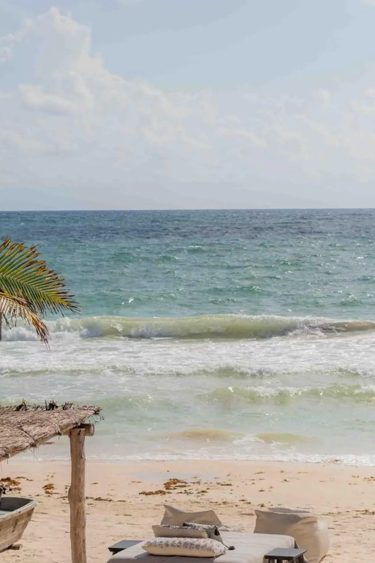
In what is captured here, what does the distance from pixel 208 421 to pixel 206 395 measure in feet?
7.14

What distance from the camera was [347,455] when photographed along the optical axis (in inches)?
617

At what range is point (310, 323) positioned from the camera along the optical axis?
32.0 m

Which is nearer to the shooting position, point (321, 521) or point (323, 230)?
point (321, 521)

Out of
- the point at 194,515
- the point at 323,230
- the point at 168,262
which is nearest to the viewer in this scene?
the point at 194,515

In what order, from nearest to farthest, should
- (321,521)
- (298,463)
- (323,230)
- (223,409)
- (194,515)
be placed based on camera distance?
(194,515) → (321,521) → (298,463) → (223,409) → (323,230)

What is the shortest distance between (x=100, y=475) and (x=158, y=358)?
11.1 metres

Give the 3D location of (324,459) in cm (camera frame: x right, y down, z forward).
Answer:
(224, 290, 1542)

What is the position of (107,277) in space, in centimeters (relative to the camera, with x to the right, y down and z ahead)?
(-378, -18, 4433)

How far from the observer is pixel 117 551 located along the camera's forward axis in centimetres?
962

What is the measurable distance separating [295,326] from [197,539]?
2246 centimetres

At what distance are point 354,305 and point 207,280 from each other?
8.86m

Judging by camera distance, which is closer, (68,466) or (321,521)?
(321,521)

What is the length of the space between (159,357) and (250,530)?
14166mm

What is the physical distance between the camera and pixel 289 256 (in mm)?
53001

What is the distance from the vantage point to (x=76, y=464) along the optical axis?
835 centimetres

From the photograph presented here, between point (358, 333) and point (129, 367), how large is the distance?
973 cm

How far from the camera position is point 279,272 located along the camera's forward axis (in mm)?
45979

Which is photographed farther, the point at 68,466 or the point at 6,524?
the point at 68,466

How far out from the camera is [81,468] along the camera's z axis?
8383mm

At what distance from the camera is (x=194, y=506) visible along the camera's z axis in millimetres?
12512

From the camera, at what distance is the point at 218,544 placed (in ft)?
30.3

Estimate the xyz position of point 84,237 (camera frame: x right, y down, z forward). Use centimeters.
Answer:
(-748, -322, 6808)
